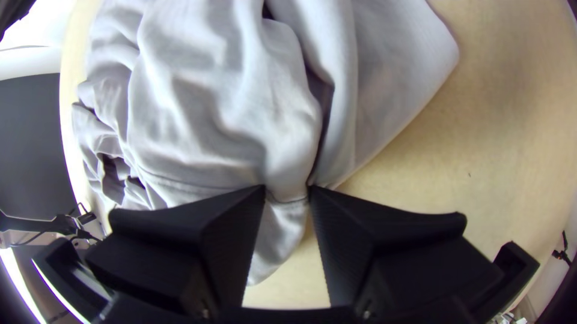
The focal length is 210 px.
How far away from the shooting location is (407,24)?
92mm

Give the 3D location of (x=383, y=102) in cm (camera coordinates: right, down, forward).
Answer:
(5.3, -1.9, 10.4)

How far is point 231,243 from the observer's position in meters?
0.062

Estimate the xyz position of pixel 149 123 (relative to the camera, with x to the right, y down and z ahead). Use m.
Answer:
(-0.081, -0.008, 0.102)

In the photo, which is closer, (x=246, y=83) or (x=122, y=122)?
(x=246, y=83)

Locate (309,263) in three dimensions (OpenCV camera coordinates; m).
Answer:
(0.018, 0.104, 0.146)

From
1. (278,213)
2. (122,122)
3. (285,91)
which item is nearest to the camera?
(285,91)

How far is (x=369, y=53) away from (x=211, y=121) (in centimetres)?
9.3

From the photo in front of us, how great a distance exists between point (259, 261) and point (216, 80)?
111 mm

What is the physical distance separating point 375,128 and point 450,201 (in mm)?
83

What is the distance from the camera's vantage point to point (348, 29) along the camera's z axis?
8.5 centimetres

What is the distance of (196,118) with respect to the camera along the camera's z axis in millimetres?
98

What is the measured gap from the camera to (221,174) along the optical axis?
102mm

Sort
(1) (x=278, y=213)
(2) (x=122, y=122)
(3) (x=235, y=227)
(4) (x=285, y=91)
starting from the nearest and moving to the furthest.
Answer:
(3) (x=235, y=227), (4) (x=285, y=91), (1) (x=278, y=213), (2) (x=122, y=122)

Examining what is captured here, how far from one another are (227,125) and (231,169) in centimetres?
2.3

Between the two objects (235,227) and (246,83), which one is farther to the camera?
(246,83)

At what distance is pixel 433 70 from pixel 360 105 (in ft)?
0.165

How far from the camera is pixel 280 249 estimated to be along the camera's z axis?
0.116 m

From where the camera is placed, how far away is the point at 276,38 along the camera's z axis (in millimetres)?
90

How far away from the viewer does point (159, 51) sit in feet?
0.318

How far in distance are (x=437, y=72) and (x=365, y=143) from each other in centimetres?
6.1

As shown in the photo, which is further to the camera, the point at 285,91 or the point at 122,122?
the point at 122,122

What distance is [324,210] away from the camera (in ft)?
0.268
